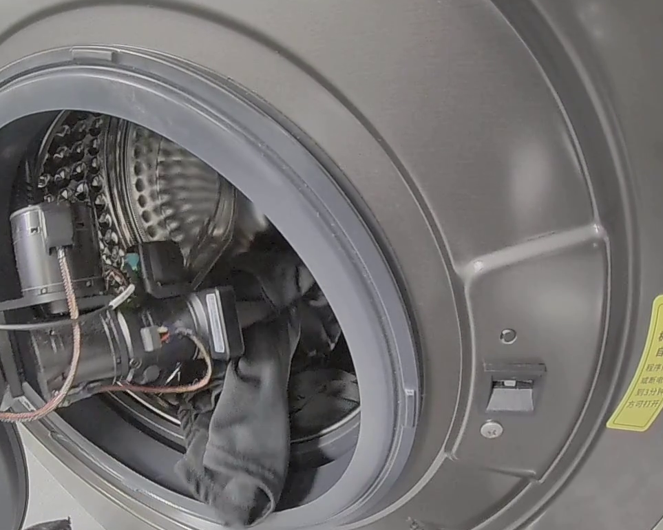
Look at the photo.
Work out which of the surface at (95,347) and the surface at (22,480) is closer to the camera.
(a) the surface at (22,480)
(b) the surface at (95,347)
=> (b) the surface at (95,347)
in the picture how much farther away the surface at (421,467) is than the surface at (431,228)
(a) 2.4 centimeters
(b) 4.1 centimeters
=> (b) 4.1 centimeters
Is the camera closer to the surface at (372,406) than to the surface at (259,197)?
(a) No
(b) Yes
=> (a) No
